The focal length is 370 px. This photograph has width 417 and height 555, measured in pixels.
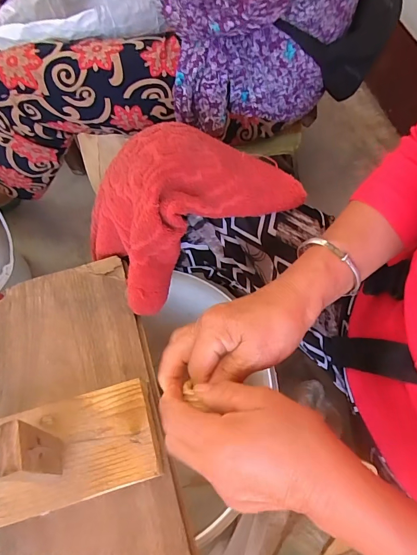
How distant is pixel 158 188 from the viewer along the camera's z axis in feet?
1.139

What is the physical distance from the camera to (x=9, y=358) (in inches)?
16.04

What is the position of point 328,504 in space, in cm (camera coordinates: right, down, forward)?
(7.4, 13.9, 22.2)

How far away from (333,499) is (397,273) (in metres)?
0.210

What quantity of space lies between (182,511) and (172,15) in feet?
1.868

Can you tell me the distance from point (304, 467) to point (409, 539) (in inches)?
2.67

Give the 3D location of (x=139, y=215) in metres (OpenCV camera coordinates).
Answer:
(-0.066, -0.060, 0.355)

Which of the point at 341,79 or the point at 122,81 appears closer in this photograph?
the point at 122,81

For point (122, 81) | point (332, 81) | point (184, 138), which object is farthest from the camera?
point (332, 81)

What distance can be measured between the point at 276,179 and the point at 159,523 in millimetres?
354

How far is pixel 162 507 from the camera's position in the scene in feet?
1.094

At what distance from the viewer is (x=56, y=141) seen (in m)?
0.629

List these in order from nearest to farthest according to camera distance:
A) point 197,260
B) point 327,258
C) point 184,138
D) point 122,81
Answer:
1. point 327,258
2. point 184,138
3. point 197,260
4. point 122,81

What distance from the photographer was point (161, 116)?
57.1 centimetres

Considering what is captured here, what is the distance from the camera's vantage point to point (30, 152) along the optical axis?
62.8cm

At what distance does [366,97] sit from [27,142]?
0.920 m

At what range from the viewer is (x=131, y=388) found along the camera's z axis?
14.29 inches

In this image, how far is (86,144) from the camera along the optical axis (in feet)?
2.629

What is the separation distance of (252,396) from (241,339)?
44mm

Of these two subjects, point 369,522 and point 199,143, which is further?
point 199,143

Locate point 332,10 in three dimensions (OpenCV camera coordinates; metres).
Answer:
(0.167, -0.360, 0.482)

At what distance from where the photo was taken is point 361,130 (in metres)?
1.001

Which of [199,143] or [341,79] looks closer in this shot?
[199,143]
